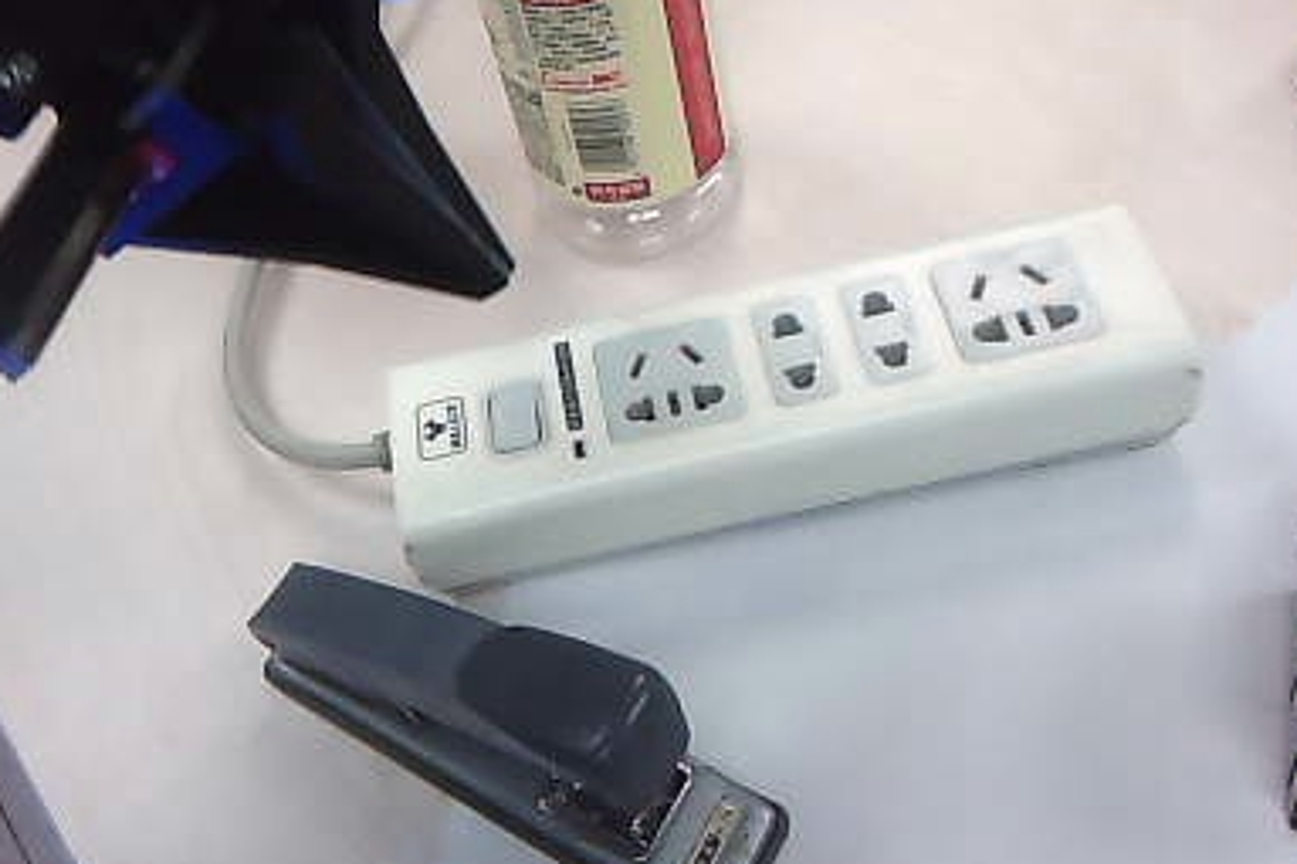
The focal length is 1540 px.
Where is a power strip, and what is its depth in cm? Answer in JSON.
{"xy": [1031, 343], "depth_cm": 37.1}
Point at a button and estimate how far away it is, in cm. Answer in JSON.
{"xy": [513, 404], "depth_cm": 39.0}
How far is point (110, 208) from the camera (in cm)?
27.0
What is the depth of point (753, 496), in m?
0.380
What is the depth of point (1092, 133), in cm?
45.9
